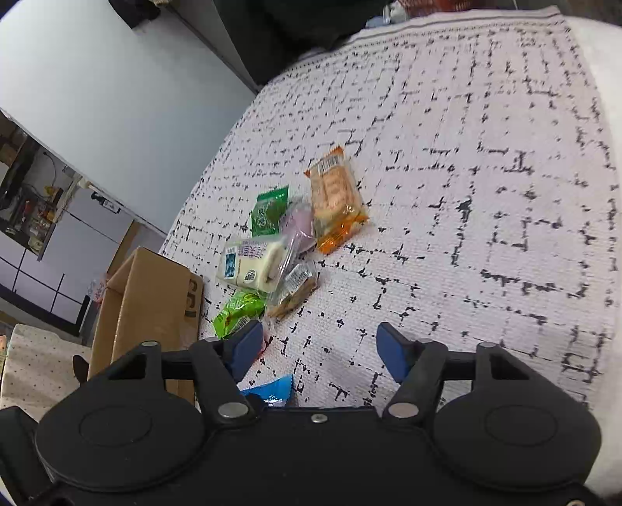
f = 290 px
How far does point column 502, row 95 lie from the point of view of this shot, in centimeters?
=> 19.6 cm
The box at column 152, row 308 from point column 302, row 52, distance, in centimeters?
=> 55.6 cm
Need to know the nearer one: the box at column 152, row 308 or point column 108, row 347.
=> the box at column 152, row 308
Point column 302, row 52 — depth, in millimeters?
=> 500 mm
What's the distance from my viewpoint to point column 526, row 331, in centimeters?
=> 12.5 cm
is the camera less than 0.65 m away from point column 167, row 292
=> yep
